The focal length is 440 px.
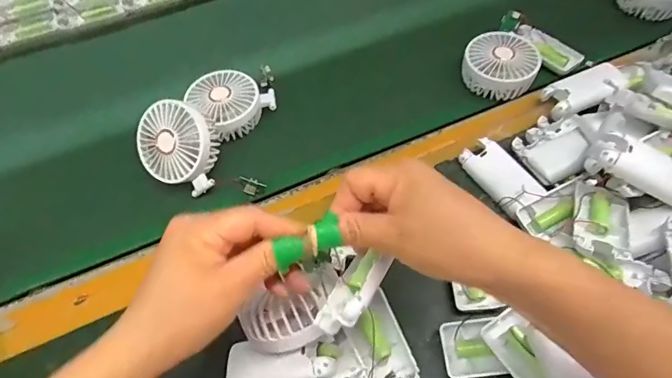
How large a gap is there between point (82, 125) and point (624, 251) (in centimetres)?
62.2

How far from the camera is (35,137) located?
55.8 centimetres

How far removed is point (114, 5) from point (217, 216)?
21.42 inches

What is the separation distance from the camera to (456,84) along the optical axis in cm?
55.0

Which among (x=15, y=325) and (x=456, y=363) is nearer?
(x=456, y=363)

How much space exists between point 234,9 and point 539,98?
46.1cm

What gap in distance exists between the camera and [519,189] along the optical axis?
0.430m

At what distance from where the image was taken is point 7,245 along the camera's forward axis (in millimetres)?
523

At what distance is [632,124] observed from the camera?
1.387 feet

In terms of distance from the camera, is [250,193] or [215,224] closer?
[215,224]

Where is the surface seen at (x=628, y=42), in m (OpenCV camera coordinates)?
(0.364, -0.183, 0.547)

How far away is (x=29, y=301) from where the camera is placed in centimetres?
42.9

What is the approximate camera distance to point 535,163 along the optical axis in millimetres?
447

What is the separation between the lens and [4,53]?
2.043 feet

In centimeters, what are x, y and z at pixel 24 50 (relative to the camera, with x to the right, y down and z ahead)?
(-44.3, -19.7, 62.6)

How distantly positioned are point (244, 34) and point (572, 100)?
1.552 feet

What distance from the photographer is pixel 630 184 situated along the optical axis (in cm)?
38.0

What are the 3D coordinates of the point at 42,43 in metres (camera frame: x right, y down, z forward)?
(-0.420, -0.207, 0.628)

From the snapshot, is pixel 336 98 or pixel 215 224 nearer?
pixel 215 224

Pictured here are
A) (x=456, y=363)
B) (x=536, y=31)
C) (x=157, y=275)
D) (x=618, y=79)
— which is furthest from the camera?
(x=536, y=31)

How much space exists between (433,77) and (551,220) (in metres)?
0.234

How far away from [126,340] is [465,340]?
0.270m

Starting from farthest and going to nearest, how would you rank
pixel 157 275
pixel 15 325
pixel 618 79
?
1. pixel 618 79
2. pixel 15 325
3. pixel 157 275
